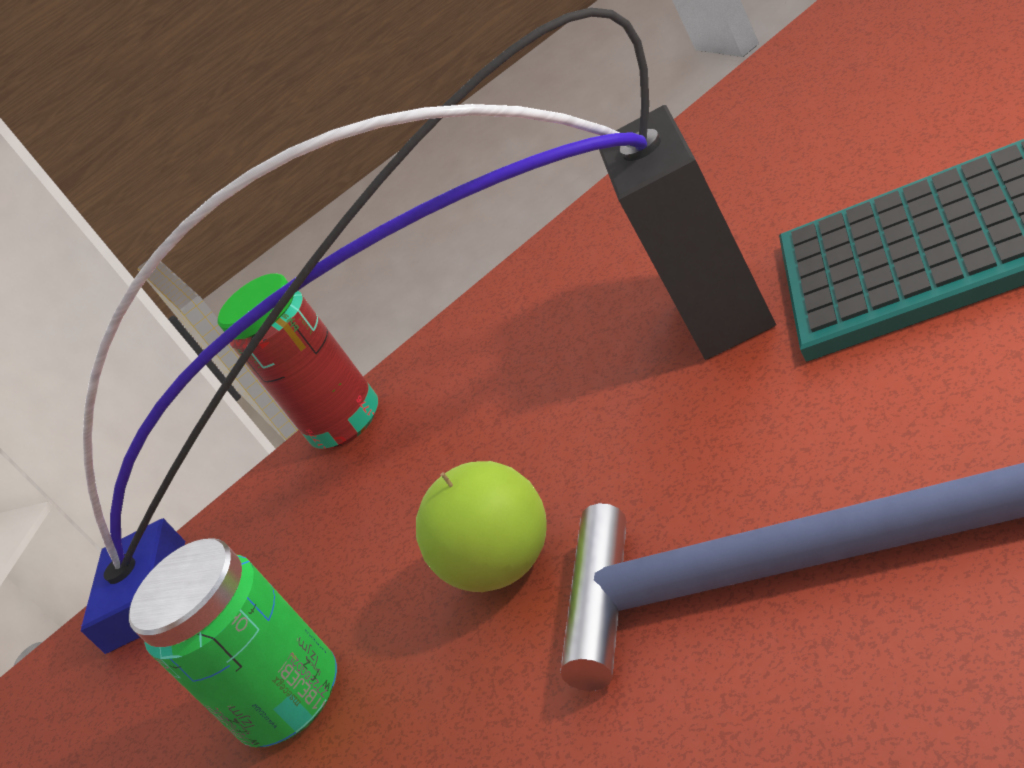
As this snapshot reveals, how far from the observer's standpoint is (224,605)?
2.292 feet

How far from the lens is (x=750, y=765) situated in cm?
58.1

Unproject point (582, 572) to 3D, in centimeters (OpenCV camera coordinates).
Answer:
(3.8, 10.3, 69.1)

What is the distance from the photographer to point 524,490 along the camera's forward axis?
731 mm

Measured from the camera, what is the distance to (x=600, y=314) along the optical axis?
92.5 centimetres

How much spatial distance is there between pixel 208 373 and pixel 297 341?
0.71m

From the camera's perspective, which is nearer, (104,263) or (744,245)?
(744,245)

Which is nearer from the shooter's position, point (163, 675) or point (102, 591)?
point (163, 675)

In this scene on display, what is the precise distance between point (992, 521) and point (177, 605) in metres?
0.43

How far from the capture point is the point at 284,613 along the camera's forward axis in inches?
28.94

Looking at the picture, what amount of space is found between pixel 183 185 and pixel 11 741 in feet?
9.81

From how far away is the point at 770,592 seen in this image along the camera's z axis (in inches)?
25.65

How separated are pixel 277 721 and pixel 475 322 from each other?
0.38 metres

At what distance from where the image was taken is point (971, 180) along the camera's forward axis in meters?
0.80

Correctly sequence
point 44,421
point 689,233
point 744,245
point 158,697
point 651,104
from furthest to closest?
point 651,104 > point 44,421 > point 744,245 > point 158,697 > point 689,233

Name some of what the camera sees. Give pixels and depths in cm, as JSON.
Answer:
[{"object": "jar", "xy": [233, 642], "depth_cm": 70.2}]

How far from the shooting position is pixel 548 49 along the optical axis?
3.97 meters

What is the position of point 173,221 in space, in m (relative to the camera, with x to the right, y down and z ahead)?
(-0.992, -0.476, 3.719)
